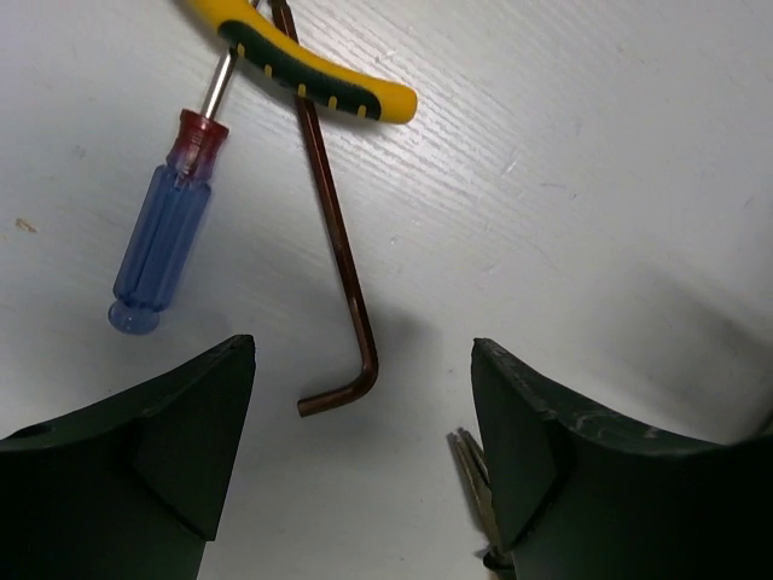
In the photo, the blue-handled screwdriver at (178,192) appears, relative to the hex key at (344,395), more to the left.
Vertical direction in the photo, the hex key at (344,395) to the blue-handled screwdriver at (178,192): up.
